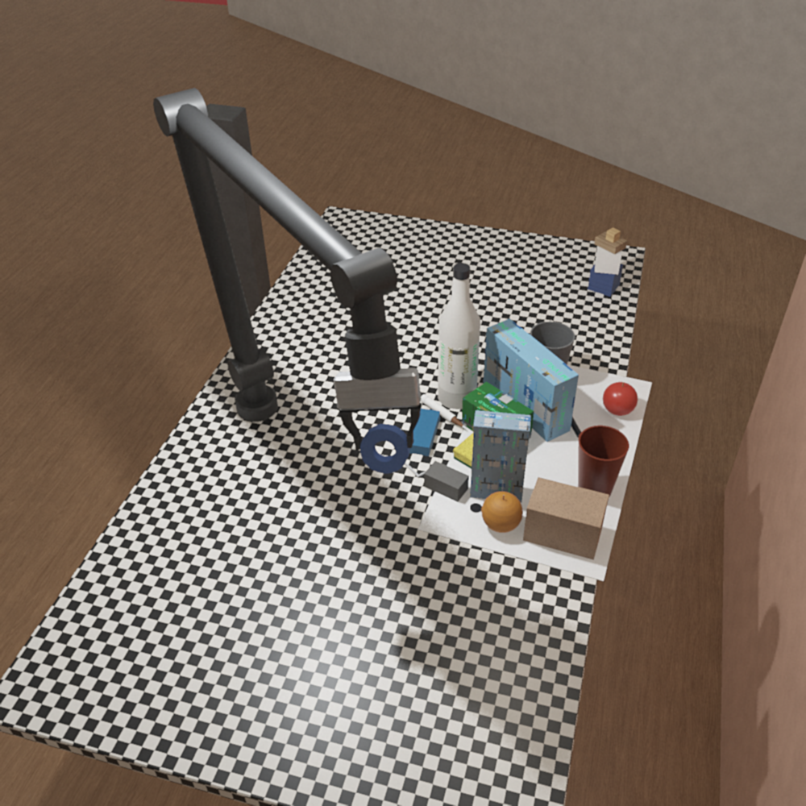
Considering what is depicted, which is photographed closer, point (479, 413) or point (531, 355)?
point (479, 413)

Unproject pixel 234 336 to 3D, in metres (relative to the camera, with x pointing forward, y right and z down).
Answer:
(1.578, -0.306, -0.120)

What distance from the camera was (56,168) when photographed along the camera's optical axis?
164.19 inches

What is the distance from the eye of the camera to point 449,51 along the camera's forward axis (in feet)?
14.858

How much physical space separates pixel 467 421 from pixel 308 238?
1.924ft

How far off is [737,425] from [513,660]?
5.832 feet

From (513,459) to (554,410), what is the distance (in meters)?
0.177

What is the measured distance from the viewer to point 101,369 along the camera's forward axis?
9.967 ft

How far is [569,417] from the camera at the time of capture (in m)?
1.614

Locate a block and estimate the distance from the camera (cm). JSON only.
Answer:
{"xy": [610, 245], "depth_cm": 189.8}

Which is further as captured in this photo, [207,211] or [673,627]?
[673,627]

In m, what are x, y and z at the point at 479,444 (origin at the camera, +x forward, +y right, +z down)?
(1.432, 0.127, 0.068)

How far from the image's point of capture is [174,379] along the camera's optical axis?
2.993 m

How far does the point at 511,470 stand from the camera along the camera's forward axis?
1.461 meters

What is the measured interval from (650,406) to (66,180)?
288.6cm

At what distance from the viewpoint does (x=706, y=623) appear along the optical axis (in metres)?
2.237

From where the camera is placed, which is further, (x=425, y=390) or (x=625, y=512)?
(x=625, y=512)

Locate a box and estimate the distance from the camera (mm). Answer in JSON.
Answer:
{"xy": [565, 517], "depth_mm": 1378}

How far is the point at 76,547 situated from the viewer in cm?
245.2
